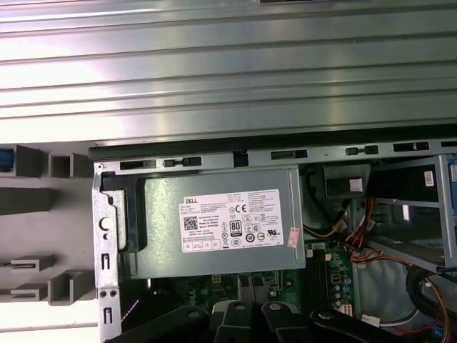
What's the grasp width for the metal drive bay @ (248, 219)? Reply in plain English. It measures about 4 centimetres.
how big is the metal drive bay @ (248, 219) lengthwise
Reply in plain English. Estimated 8 centimetres.
